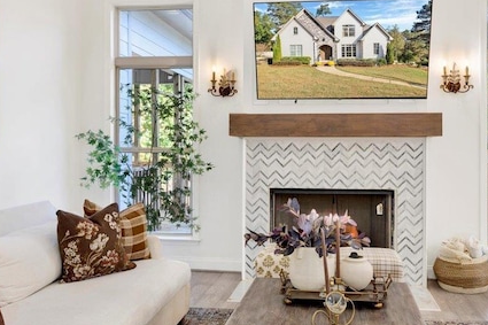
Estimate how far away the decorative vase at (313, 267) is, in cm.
237.5
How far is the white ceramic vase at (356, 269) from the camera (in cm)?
237.7
